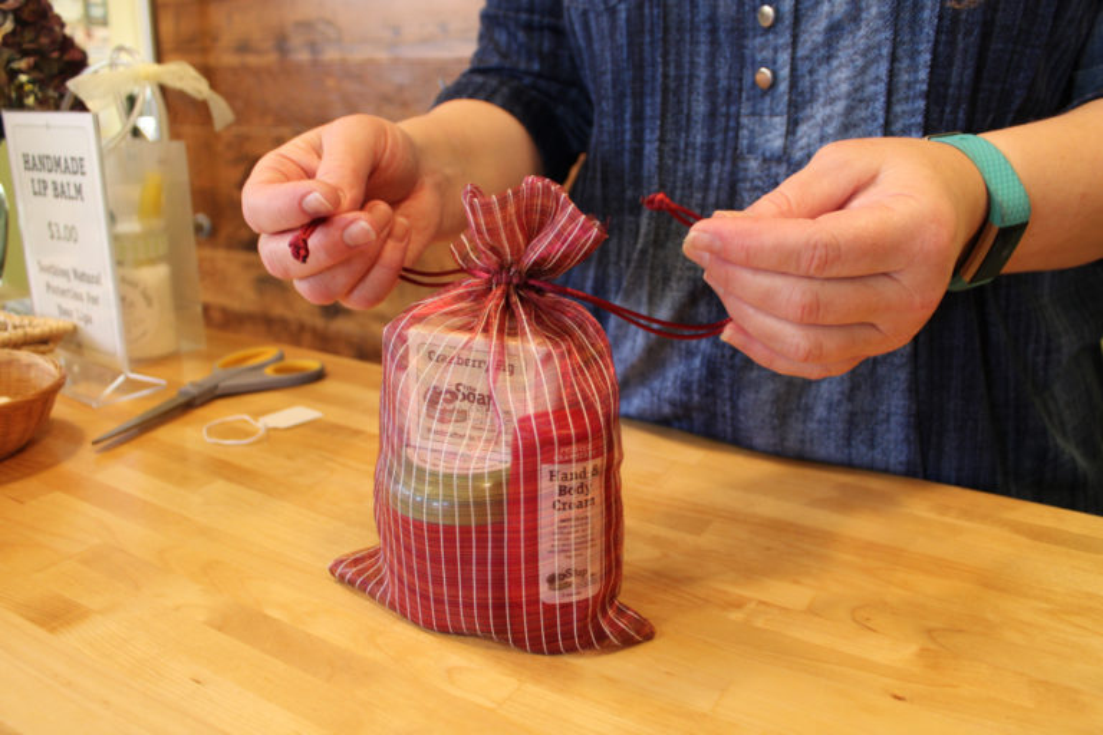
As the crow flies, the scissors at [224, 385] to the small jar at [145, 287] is 0.106 m.
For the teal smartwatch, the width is 0.017 m.
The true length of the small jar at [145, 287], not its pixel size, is 0.094 m.
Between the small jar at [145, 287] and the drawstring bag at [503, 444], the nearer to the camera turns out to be the drawstring bag.
